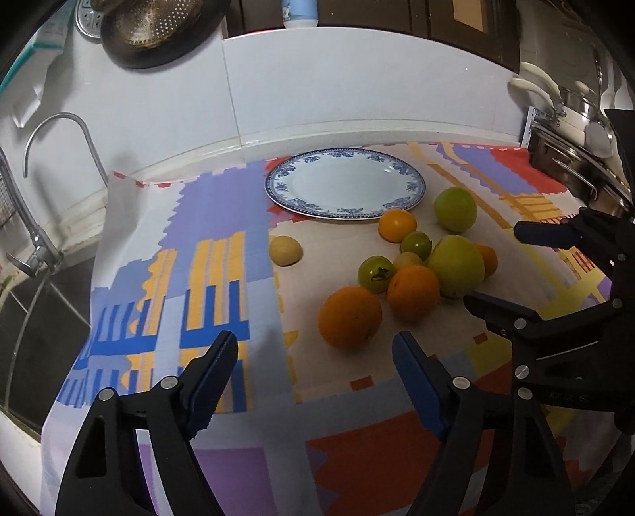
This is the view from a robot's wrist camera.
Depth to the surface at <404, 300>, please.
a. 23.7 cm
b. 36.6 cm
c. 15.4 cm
c
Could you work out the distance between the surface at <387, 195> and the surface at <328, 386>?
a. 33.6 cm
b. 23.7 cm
b
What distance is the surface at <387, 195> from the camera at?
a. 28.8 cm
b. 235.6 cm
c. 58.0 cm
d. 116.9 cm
a
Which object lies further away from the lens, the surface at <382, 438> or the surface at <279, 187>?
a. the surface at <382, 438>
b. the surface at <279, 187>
b
